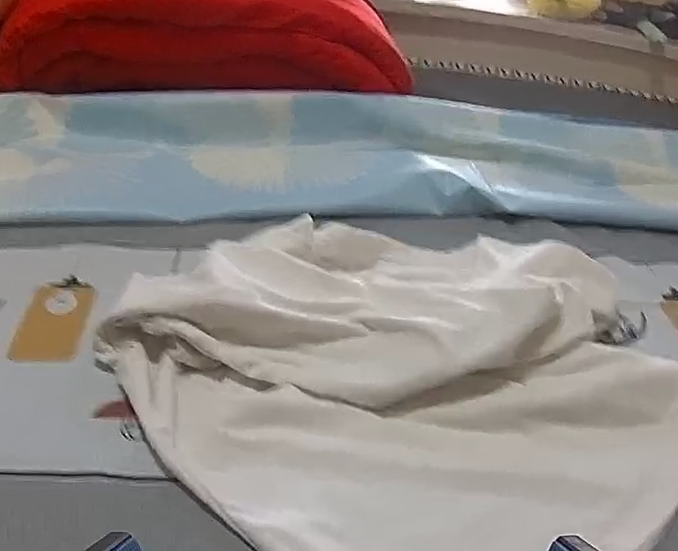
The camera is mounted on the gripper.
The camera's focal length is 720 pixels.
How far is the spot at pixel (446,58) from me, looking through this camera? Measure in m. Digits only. 1.462
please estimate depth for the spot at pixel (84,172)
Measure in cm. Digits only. 80.8
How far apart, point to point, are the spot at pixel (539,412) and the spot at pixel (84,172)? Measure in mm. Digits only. 583
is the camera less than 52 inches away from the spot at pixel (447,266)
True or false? true
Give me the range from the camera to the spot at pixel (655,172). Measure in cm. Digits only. 100.1
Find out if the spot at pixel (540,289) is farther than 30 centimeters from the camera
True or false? true
